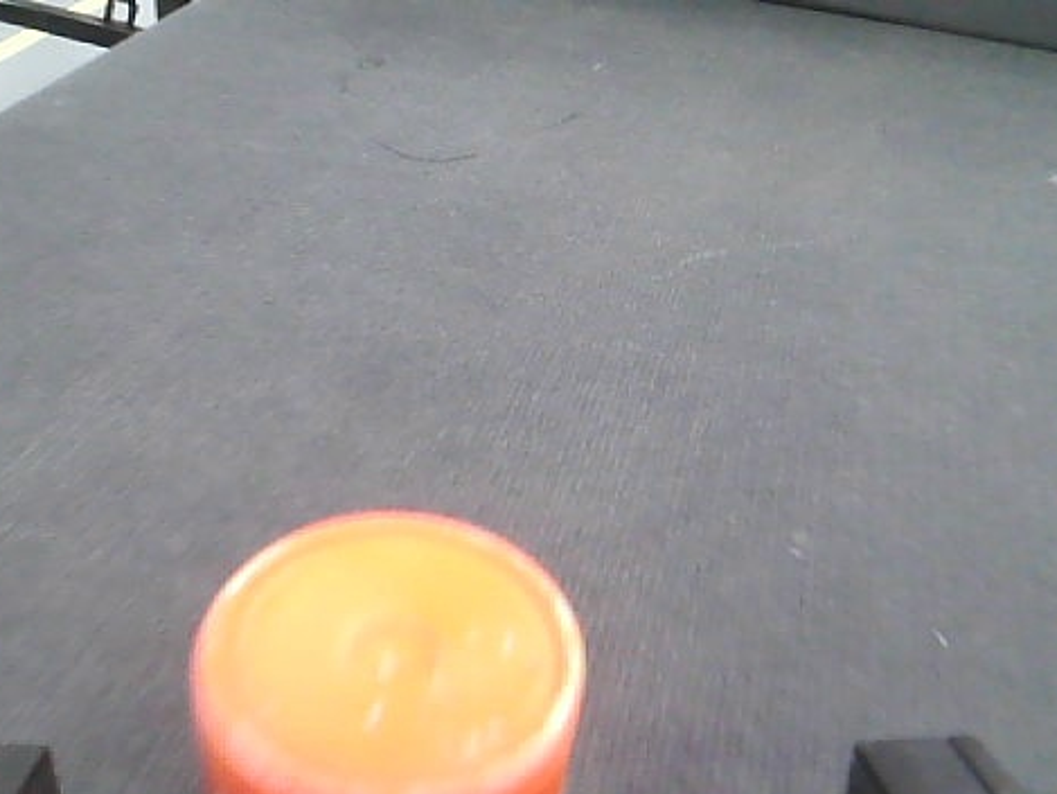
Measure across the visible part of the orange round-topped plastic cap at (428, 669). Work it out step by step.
Real span ≈ 4.3 cm
Endpoints: (192, 669), (582, 669)
Span in the image = 582 − 192 = 390 px
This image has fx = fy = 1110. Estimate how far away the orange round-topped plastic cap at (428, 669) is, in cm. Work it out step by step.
Depth = focal length × real span / span in the image = 1110 × 4.3 / 390 = 12.2 cm
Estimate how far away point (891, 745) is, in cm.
10.5
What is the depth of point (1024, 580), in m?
0.256
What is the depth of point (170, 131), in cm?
38.3
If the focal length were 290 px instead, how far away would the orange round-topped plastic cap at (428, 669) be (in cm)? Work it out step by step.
Depth = focal length × real span / span in the image = 290 × 4.3 / 390 = 3.2 cm
